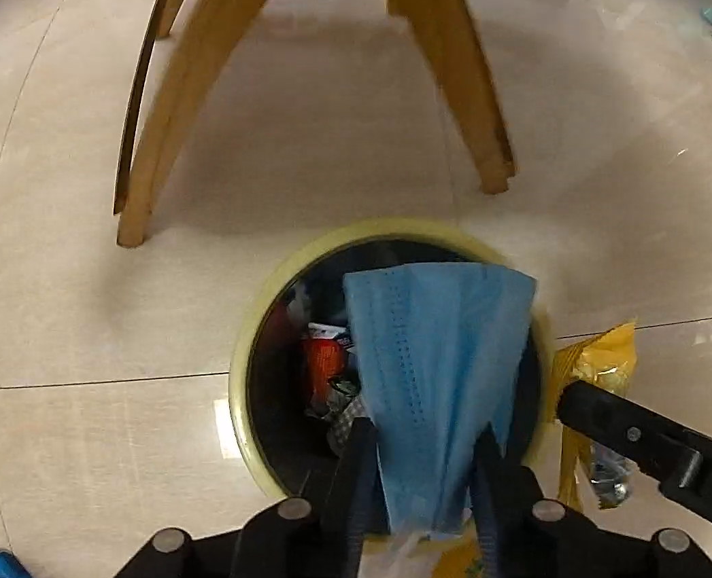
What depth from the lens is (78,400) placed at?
0.461 metres

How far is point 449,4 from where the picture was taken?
21.4 centimetres

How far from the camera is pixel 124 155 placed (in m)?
0.364

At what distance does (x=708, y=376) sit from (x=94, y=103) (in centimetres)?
116.7

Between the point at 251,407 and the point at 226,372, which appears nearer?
the point at 251,407

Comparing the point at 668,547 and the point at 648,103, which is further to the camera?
the point at 648,103

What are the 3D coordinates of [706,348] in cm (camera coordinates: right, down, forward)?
(63.4, 9.4, 56.0)

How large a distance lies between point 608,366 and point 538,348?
0.485 ft

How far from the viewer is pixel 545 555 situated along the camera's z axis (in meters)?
0.062

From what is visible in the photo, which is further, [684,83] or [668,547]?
[684,83]

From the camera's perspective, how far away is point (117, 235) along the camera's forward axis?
461mm

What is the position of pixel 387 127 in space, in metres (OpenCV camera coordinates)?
(0.040, -0.234, 0.572)

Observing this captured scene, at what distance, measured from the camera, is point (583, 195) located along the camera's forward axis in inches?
23.06

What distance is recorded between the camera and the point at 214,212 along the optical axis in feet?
1.719

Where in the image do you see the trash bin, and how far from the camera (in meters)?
(254, 335), 0.263 meters

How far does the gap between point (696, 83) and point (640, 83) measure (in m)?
0.274

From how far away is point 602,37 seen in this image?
2.237 feet

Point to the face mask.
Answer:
[440,384]

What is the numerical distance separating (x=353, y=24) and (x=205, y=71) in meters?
0.497
